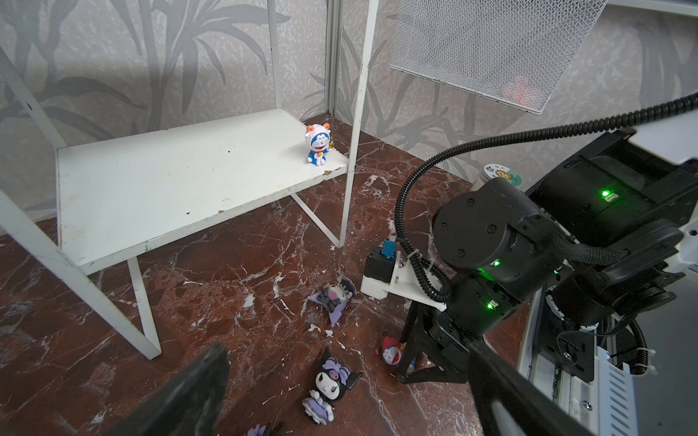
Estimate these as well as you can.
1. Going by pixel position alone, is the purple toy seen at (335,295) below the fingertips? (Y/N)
N.
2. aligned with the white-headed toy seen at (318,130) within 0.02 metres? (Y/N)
N.
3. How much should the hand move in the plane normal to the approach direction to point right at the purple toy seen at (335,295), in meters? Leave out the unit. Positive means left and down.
(0.014, 0.157)
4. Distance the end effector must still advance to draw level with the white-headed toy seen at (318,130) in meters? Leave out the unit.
0.247
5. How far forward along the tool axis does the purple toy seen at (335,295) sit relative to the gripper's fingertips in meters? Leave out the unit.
0.198
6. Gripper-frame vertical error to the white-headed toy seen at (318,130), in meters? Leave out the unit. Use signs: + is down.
-0.042
